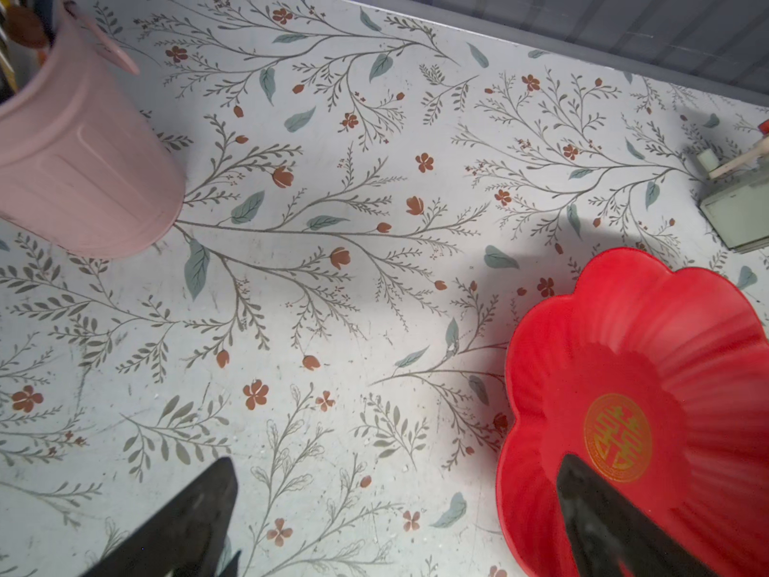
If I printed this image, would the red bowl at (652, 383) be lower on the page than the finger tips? Nope.
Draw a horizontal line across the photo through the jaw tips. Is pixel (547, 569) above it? Nope.
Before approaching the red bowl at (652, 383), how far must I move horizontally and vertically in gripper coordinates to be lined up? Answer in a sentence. The alignment correction needed for the red bowl at (652, 383) in gripper coordinates is 21.5 cm to the right and 9.7 cm down.
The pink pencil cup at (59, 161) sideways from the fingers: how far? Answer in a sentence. To be in line with the pink pencil cup at (59, 161), the fingertips should slide 14.6 cm to the left.
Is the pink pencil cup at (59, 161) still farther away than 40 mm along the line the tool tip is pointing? Yep.
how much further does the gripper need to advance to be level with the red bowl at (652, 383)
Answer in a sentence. Ignoring sideways offset, the red bowl at (652, 383) is ahead of the fingertips along the approach axis by 14.2 cm.
